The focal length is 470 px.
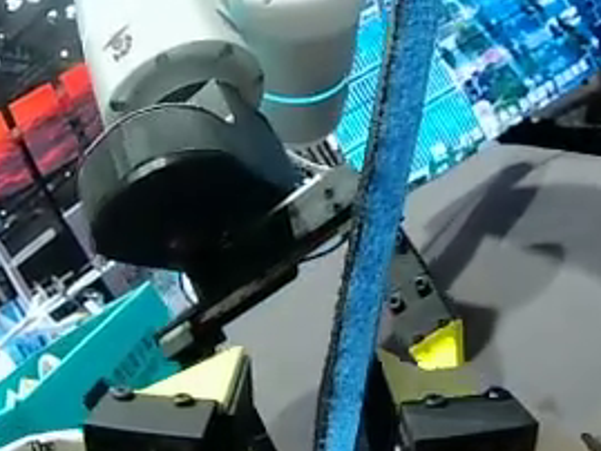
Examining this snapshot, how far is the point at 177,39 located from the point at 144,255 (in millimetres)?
111

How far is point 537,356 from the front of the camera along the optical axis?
27.2 cm

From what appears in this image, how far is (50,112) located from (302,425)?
23.505ft

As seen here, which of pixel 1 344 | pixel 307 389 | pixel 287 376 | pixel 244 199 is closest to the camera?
pixel 244 199

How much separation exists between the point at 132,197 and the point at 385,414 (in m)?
0.109

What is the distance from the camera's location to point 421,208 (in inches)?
30.36

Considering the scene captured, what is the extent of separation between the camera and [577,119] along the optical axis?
9.496ft

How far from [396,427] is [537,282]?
31.5 cm

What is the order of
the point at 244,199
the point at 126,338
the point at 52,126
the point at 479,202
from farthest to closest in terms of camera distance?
the point at 52,126 → the point at 479,202 → the point at 126,338 → the point at 244,199

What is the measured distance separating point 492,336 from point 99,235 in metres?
0.282

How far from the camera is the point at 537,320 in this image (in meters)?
0.305

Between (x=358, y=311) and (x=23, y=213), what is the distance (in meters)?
7.175

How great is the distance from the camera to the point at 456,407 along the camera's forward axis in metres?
0.085

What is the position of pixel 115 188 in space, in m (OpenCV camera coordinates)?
(-0.063, -0.012, 0.152)

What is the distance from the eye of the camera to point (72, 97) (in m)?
6.304

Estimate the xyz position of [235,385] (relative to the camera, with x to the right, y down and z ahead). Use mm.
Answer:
(-14, 34, 97)

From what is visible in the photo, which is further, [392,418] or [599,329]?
[599,329]

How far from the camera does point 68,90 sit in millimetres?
6291

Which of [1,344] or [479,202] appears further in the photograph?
[1,344]

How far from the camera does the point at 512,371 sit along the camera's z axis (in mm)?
276

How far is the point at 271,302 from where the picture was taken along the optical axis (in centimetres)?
79.6

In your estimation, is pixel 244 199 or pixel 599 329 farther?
pixel 599 329

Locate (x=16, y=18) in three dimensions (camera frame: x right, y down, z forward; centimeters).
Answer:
(-396.7, -271.0, 520.1)
